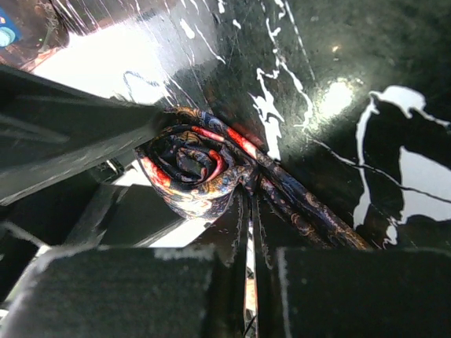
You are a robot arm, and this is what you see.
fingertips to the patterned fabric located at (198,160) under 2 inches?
yes
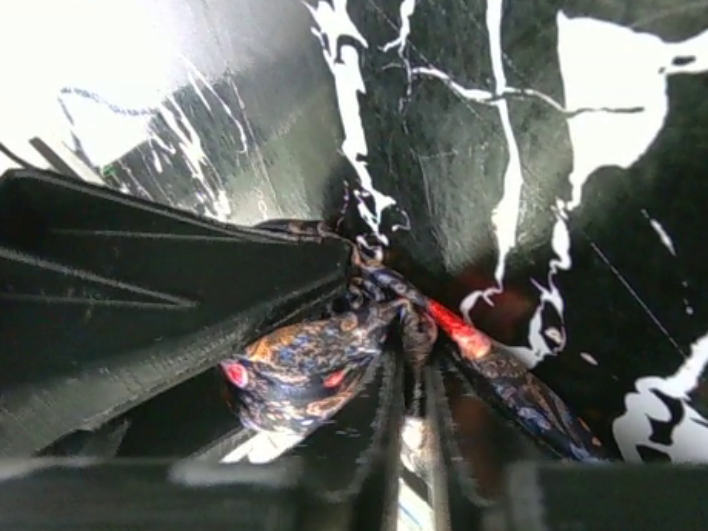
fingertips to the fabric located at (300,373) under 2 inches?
yes
